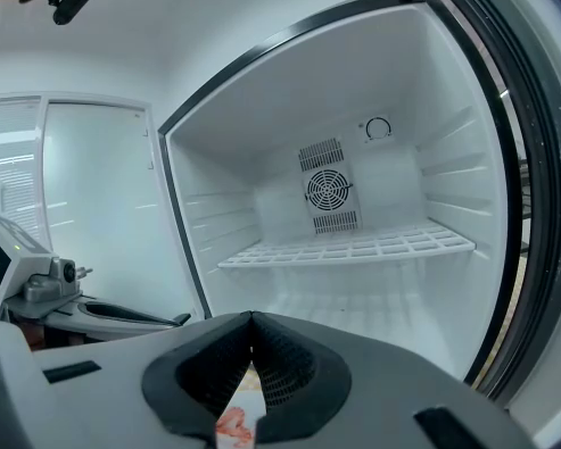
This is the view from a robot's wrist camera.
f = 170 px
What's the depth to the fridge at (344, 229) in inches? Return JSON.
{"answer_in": 13.9}
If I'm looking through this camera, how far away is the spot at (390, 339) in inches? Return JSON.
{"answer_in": 9.1}
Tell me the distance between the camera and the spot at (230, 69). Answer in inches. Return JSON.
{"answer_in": 6.3}
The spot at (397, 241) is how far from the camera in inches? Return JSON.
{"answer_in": 8.1}
